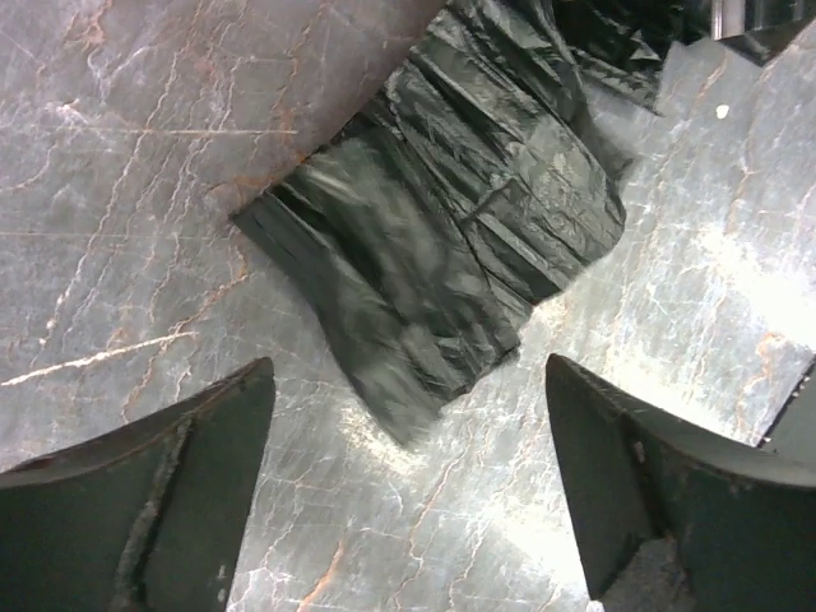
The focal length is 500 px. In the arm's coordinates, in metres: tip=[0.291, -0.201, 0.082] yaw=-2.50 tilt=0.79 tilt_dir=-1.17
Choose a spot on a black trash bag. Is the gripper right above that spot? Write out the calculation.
Black trash bag: at (457, 204)
Where the gripper would land: (379, 343)
Error right in the image ≈ 0.030 m
Error up in the image ≈ 0.055 m
Image right, in the arm's axes = (cos(yaw), sin(yaw)) = (cos(-2.50), sin(-2.50)) = (-0.801, -0.598)
Image up, in the arm's axes = (-sin(yaw), cos(yaw)) = (0.598, -0.801)
Move = error right × image right + error up × image up = 0.030 × (-0.801, -0.598) + 0.055 × (0.598, -0.801) = (0.009, -0.062) m
Target = tip + move = (0.291, -0.201) + (0.009, -0.062) = (0.300, -0.263) m
Length of the move = √(0.009² + (-0.062)²) = 0.063 m
Lined up (within 0.02 m)? 0.063 ≥ 0.02, so no
